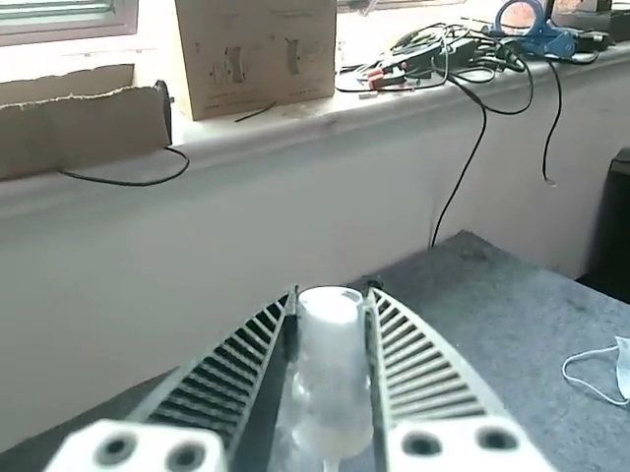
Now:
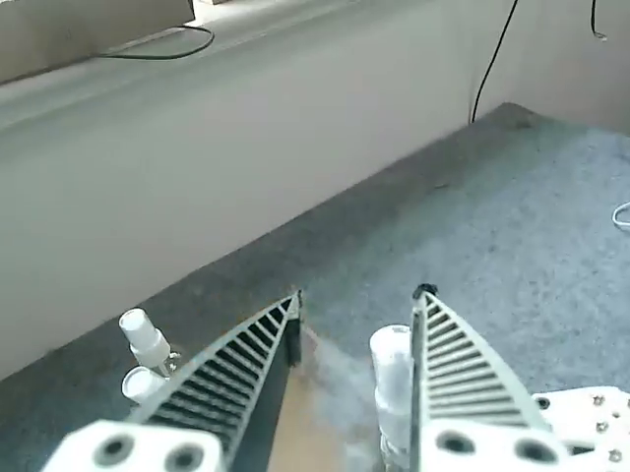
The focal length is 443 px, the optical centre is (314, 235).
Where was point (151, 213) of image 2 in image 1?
[93, 320]
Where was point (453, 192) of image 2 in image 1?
hidden
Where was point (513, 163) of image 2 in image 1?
[469, 296]
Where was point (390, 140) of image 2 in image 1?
[353, 257]
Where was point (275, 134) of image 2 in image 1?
[239, 246]
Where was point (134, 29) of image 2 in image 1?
[107, 149]
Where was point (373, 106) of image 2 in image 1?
[340, 226]
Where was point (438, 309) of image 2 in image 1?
on the gripper
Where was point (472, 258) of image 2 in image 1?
hidden
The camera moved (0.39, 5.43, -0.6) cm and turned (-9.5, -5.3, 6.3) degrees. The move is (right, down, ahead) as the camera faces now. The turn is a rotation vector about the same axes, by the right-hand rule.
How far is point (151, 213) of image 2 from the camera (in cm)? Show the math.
In image 1: (93, 320)
Lens distortion: small
Corrected for the turn = (93, 320) rotated by (9.5, 5.3, -6.3) degrees = (152, 264)
Disparity in y = 264 - 213 = 51 px
Pixels from centre = 264 - 235 = 29 px
Depth = (focal length · move down - pixels from centre · move ahead) / disparity = (443 · 5.43 - 29 · (-0.6)) / 51 = (2405.49 - (-17.4)) / 51 = 2422.89 / 51 = 47.5 cm
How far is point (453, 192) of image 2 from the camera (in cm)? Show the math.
In image 1: hidden, so can't triangulate
Depth ≈ 57.7 cm
